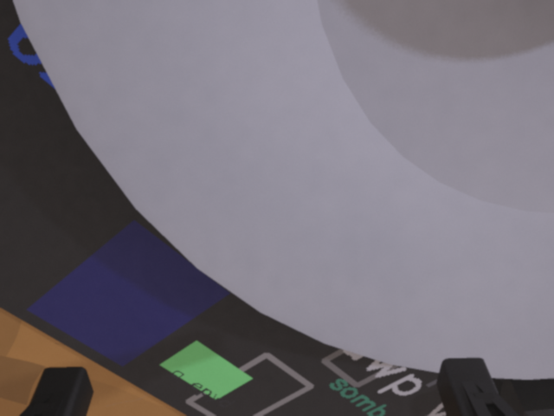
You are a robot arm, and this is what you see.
- approach-axis distance from the gripper tips to pixel (x=515, y=21): 3 cm
- fingers closest to pixel (x=180, y=386) or the block located at (x=529, y=396): pixel (x=180, y=386)
- sideways alignment to pixel (x=418, y=121): right 4 cm
- fingertip plane to pixel (x=418, y=121): 3 cm
- pixel (x=515, y=21) lateral side vs the fingertips: right
